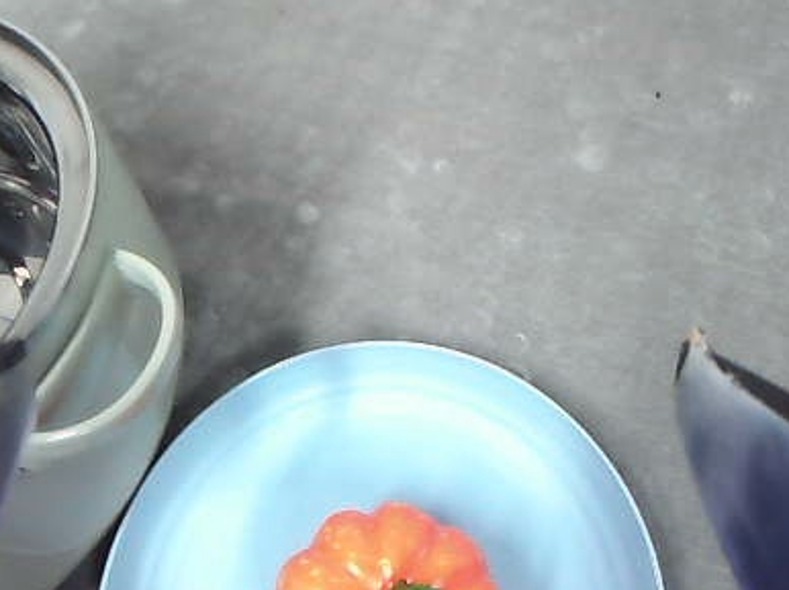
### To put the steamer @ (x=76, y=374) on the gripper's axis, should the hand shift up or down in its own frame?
Move the gripper down.

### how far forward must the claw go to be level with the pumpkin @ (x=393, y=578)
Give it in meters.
I'd say 0.114 m.

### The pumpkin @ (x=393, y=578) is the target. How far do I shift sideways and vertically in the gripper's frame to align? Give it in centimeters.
You'd move 1.2 cm right and 15.0 cm down.

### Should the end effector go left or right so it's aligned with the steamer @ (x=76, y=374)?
The steamer @ (x=76, y=374)? left.

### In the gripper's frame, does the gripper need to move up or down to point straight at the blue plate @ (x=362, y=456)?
Go down.

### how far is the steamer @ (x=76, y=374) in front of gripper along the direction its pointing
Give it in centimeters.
Something like 13.7 cm.

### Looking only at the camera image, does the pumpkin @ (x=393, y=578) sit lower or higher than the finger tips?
In the camera image, the pumpkin @ (x=393, y=578) appears lower than the finger tips.

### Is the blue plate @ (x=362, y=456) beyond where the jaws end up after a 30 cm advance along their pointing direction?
nope

